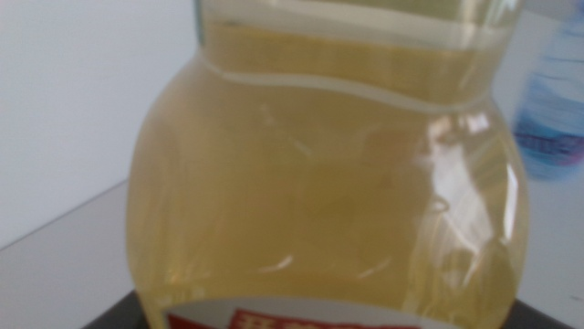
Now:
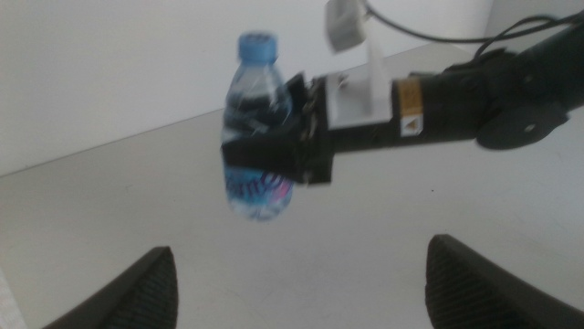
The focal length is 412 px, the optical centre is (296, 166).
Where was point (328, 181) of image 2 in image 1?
moved
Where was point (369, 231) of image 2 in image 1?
out of view
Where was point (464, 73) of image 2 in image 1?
moved
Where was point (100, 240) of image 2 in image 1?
out of view
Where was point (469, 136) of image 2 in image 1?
moved
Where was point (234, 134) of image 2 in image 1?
moved
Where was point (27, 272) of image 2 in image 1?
out of view
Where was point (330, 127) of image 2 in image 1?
moved
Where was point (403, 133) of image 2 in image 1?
moved
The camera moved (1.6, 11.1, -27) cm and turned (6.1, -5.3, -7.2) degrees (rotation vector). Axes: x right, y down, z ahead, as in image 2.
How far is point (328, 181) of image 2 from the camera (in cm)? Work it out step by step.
Same point in image 1: it moved, so can't triangulate
Estimated depth ≈ 32.4 cm
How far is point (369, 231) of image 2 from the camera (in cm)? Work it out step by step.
Same point in image 1: out of view, so can't triangulate
Estimated depth ≈ 50.0 cm
